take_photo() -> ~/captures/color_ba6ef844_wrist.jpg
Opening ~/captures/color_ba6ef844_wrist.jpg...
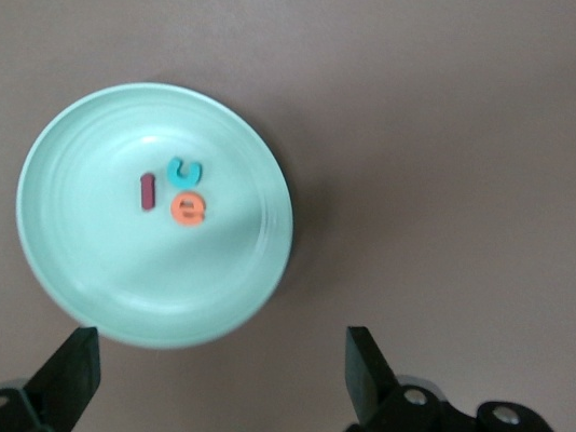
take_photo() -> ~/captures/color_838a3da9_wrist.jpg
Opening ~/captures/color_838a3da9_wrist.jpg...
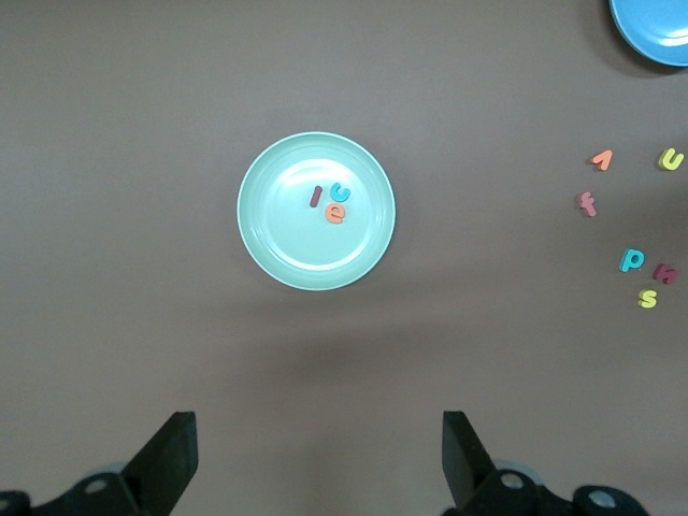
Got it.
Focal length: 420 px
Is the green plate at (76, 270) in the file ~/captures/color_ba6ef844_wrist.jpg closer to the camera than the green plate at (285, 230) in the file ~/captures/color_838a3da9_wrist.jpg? yes
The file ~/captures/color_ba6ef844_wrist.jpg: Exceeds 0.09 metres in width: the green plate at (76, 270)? yes
